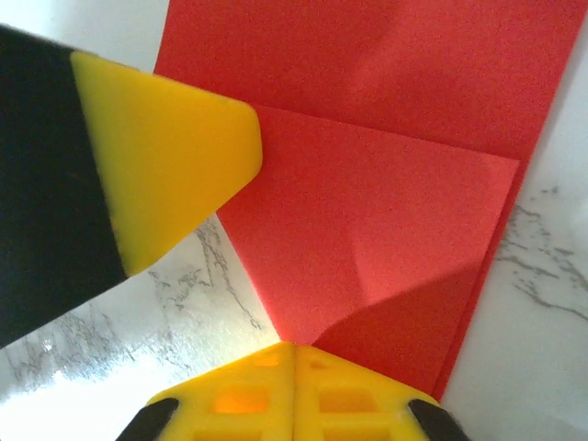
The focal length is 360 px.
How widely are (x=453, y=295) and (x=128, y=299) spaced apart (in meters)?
0.119

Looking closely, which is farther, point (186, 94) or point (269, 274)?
point (269, 274)

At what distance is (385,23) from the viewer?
0.073m

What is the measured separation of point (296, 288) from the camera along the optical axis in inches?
3.59

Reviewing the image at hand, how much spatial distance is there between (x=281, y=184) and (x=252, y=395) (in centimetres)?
4.8

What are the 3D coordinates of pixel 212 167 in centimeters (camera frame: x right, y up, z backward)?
(-1.5, 1.1, -6.9)

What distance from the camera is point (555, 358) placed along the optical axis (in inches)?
2.49

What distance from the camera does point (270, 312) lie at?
9.8 cm

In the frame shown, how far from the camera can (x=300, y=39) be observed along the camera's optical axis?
0.276 feet

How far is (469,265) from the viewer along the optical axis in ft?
0.222

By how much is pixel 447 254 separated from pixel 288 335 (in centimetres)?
4.6

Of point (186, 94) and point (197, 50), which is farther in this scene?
point (197, 50)

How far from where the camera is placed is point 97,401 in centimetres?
16.1

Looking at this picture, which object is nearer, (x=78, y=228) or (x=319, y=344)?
(x=78, y=228)

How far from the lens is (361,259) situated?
3.15 inches

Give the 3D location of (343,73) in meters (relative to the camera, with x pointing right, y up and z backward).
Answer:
(0.011, 0.033, -0.079)

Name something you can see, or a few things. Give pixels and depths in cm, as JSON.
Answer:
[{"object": "layered sheet", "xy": [367, 211], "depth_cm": 7.8}]

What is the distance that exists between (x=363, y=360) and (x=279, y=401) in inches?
1.05
